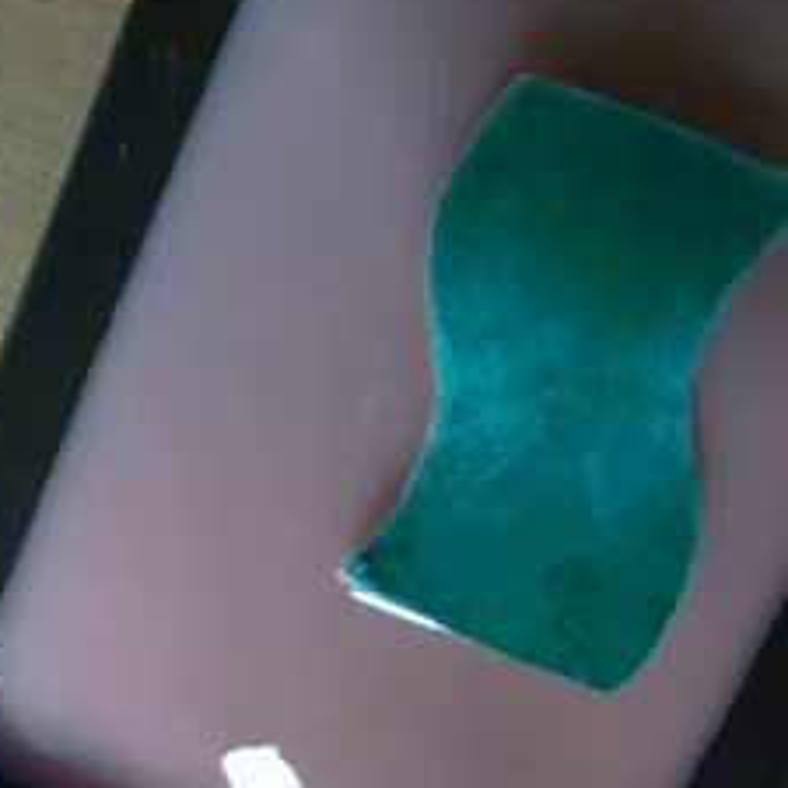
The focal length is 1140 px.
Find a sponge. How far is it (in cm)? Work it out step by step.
Pixel: (583, 379)
Opposite edges: (482, 642), (652, 115)
Apparent size = √((652 − 482)² + (642 − 115)²) = 554 px
Actual size ≈ 11.3 cm
Distance = focal length × actual size ÷ apparent size = 1140 × 11.3 ÷ 554 = 23.3 cm
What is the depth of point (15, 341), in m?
0.245
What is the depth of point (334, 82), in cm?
26.1
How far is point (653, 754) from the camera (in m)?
0.275
